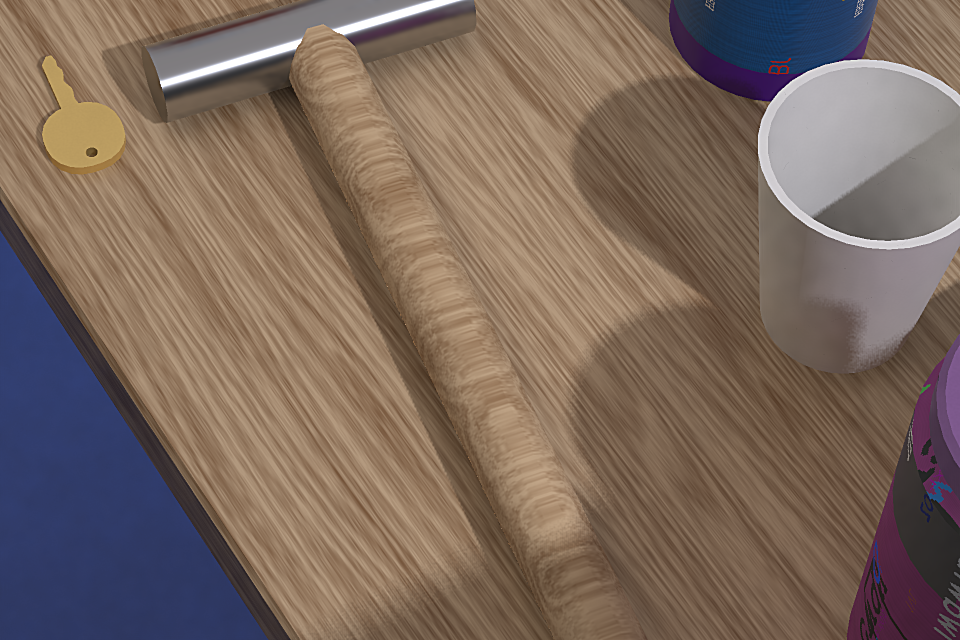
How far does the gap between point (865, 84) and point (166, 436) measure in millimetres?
241

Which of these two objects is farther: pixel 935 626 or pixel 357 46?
pixel 357 46

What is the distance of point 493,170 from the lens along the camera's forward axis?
0.925 metres

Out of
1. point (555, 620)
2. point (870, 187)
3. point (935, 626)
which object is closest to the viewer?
point (935, 626)

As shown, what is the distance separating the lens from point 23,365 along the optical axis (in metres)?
1.914

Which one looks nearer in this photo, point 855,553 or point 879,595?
point 879,595

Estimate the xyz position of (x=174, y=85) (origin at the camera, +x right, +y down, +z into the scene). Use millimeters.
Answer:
(-100, -77, 912)

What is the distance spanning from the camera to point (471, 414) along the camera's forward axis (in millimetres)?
846

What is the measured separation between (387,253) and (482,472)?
8.3 cm

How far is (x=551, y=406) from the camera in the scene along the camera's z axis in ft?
2.870

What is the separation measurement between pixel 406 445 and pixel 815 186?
15.4 cm

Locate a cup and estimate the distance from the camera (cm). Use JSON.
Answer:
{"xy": [859, 183], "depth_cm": 88.5}

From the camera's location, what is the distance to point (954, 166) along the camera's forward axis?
0.852 meters

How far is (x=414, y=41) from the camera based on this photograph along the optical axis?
0.938 metres

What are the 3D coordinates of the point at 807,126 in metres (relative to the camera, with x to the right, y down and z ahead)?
(0.101, -0.060, 0.859)

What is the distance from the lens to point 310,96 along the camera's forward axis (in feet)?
3.000

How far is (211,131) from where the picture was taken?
36.61 inches
